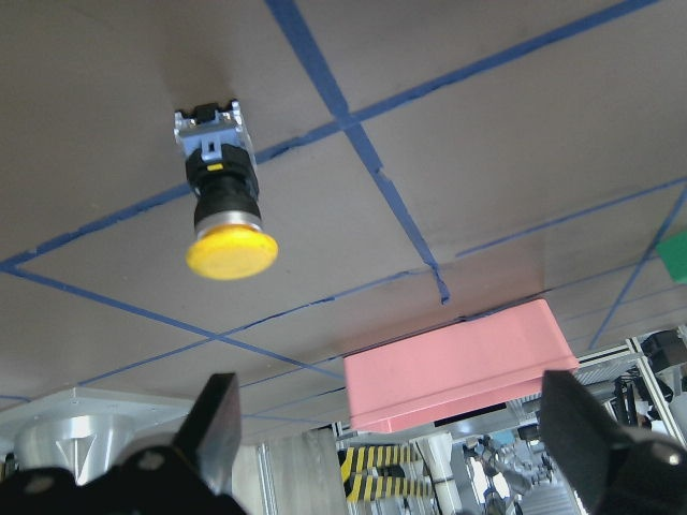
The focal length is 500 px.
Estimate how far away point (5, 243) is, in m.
0.293
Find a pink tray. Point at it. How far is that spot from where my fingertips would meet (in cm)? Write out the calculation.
Where the fingertips would meet: pixel (388, 377), depth ≈ 15.9 cm
Pink tray: pixel (444, 372), depth ≈ 68.3 cm
Forward = object depth - fingertip depth = 68.3 - 15.9 = 52.4 cm
Right of the fingertips ≈ 11.5 cm
Down from the fingertips ≈ 12.0 cm
Straight-line distance = sqrt(forward^2 + right^2 + down^2) = sqrt(52.4^2 + 11.5^2 + 12.0^2) = 55.0 cm
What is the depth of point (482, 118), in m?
0.285
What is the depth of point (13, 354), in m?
0.447
